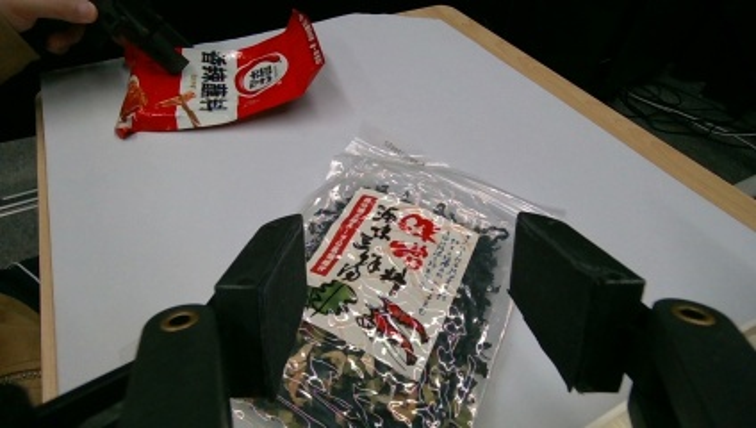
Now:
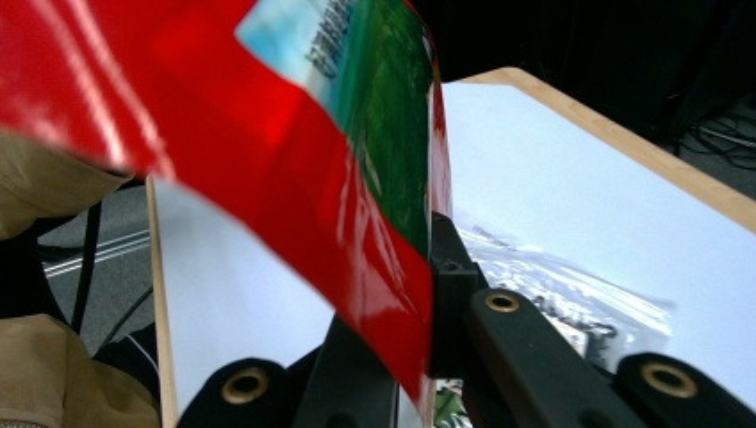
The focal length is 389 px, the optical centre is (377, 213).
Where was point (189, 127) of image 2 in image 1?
moved
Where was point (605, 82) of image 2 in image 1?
[546, 43]
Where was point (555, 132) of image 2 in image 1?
[477, 63]
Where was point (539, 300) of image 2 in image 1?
[440, 207]
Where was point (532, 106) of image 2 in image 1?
[458, 39]
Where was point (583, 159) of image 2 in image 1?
[501, 88]
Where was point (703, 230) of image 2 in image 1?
[599, 152]
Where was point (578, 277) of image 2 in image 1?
[480, 187]
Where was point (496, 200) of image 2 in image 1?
[412, 122]
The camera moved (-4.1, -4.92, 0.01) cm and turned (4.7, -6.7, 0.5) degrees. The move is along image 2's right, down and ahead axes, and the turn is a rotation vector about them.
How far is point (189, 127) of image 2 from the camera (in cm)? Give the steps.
Same point in image 1: it moved, so can't triangulate
Depth by eye ≈ 4.2 cm
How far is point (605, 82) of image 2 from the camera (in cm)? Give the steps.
Same point in image 1: (546, 43)
Lens distortion: small
With the camera's turn undone = (546, 43) rotated by (-4.7, 6.7, -0.5) degrees = (595, 69)
Parallax in y = 69 - 82 = -13 px
Pixels from centre = 69 - 213 = -144 px
Depth = (focal length * move down - pixels from centre * move ahead) / parallax = (389 * (-4.92) - (-144) * 0.01) / (-13) = (-1913.88 - (-1.44)) / (-13) = -1912.44 / (-13) = 147.1 cm
